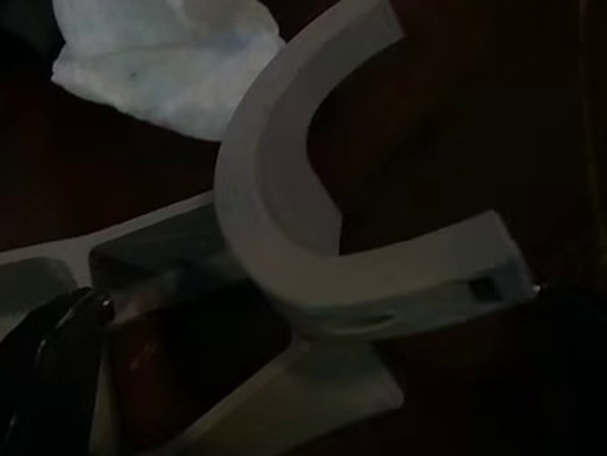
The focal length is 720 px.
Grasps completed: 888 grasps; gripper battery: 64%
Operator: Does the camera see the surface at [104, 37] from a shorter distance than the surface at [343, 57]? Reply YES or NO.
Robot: NO.
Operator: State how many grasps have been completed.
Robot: 888 grasps
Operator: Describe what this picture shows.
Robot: A dim view of a pale C-shaped piece resting over a pale frame-like object with openings, with a crumpled white item behind them on a dark brown surface.
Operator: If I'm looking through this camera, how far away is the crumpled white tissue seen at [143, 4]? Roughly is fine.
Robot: About 6 in.
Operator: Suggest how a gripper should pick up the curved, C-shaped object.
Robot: Grip it gently across the thickness of one arm and lift slowly, so it doesn't twist or catch on what lies beneath.
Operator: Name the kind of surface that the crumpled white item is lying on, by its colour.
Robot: A dark brown surface
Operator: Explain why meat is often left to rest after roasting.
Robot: Resting lets the juices settle back through the meat, so less runs out when it is carved.
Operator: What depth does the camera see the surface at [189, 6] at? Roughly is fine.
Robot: About 5 in.
